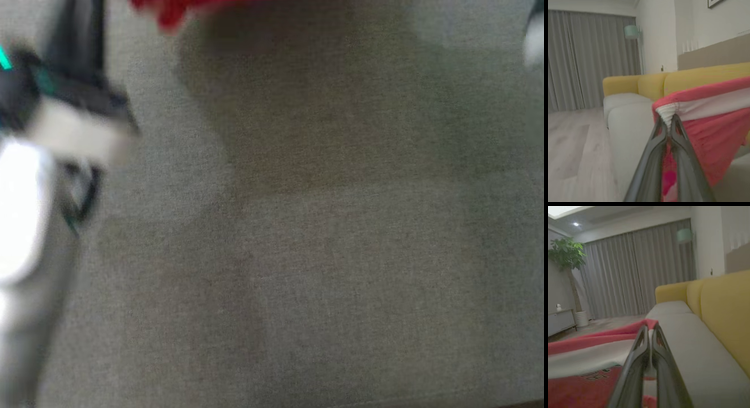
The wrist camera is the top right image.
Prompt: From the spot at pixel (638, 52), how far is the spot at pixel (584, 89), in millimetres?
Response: about 1558 mm

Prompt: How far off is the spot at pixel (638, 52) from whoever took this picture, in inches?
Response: about 141.6 in

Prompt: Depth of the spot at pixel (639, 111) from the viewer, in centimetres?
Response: about 105.7 cm

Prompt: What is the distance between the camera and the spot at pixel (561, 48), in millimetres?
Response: about 3096 mm

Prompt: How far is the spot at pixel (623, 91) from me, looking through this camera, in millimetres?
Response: about 2651 mm

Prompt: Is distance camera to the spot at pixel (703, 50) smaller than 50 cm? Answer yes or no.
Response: no

